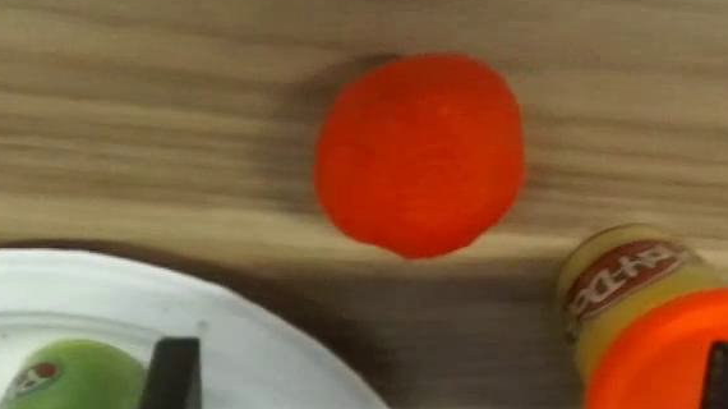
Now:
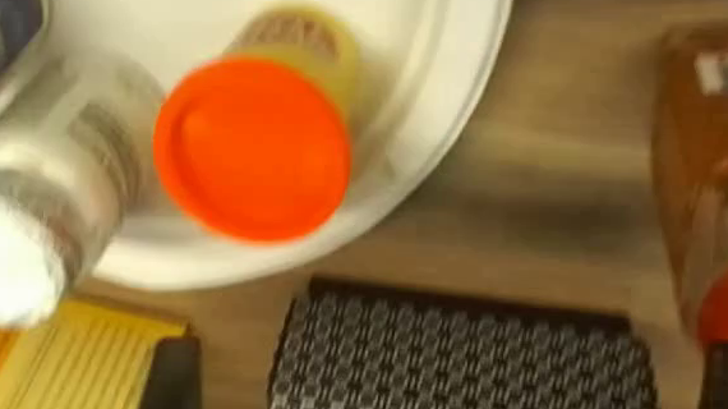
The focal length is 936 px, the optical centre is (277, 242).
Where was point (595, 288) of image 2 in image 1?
out of view
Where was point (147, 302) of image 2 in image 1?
out of view
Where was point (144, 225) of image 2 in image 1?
out of view
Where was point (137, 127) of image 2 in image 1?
out of view
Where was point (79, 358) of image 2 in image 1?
out of view
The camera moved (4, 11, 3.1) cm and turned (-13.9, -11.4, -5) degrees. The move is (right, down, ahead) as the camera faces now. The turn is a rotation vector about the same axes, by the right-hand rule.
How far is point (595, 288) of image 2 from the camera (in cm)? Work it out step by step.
Same point in image 1: out of view, so can't triangulate
Estimated depth ≈ 30.9 cm
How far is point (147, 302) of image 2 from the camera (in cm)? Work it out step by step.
Same point in image 1: out of view, so can't triangulate
Estimated depth ≈ 35.2 cm
